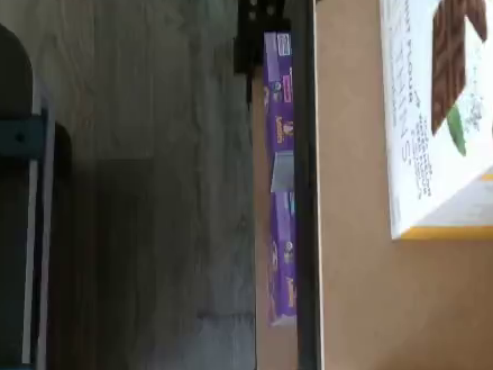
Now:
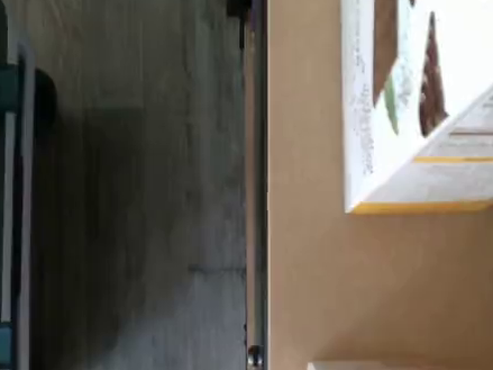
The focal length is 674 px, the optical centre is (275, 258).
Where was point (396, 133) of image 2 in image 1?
[463, 154]
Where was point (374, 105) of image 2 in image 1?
[433, 133]
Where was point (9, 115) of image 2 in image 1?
[33, 162]
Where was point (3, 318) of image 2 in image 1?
[24, 360]
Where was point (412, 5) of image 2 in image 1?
[483, 40]
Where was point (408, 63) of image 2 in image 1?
[478, 91]
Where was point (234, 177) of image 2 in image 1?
[241, 224]
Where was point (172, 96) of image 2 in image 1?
[181, 147]
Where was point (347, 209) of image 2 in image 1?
[394, 236]
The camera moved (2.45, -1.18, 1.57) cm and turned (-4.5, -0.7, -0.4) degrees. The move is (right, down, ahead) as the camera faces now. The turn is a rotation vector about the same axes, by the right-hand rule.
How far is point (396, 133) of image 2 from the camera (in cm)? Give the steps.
In image 1: (463, 154)
Lens distortion: small
With the camera's turn undone = (463, 154) rotated by (4.5, 0.7, 0.4) degrees = (476, 100)
Shift in x = 476 - 396 = 80 px
Pixels from centre = 476 - 275 = 201 px
Depth = (focal length * move right - pixels from centre * move ahead) / shift = (674 * 2.45 - 201 * 1.57) / 80 = (1651.3 - 315.57) / 80 = 1335.73 / 80 = 16.7 cm
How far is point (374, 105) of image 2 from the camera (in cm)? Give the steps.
In image 1: (433, 133)
Lens distortion: small
With the camera's turn undone = (433, 133) rotated by (4.5, 0.7, 0.4) degrees = (446, 78)
Shift in x = 446 - 374 = 72 px
Pixels from centre = 446 - 275 = 171 px
Depth = (focal length * move right - pixels from centre * move ahead) / shift = (674 * 2.45 - 171 * 1.57) / 72 = (1651.3 - 268.47) / 72 = 1382.83 / 72 = 19.2 cm
